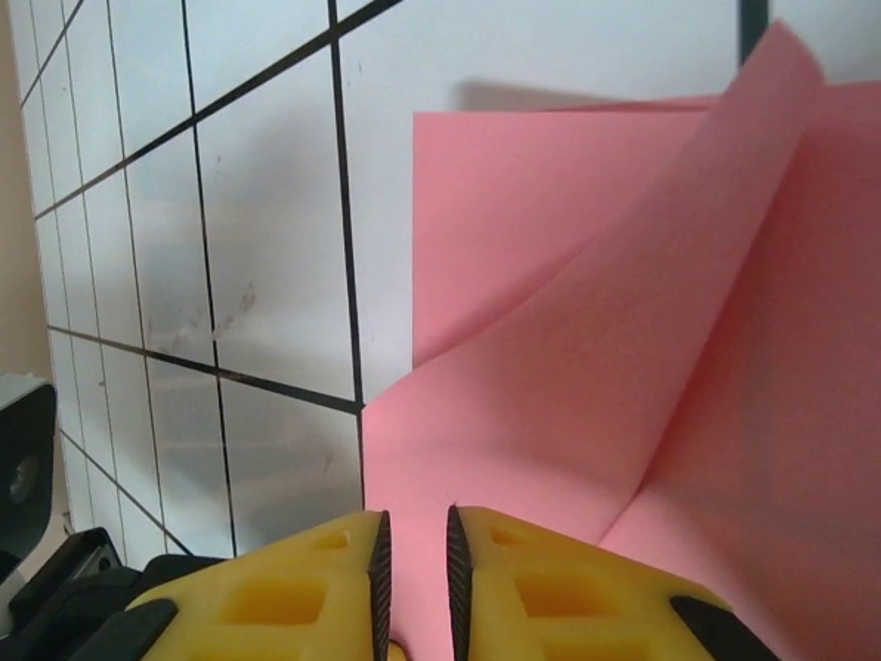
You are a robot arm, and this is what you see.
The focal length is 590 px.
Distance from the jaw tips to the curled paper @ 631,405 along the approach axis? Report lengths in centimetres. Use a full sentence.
In the pointing direction, the distance still to close between the jaws and the curled paper @ 631,405 is 1.4 cm.
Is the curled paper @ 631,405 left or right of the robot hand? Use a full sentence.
Relative to the gripper, the curled paper @ 631,405 is on the right.
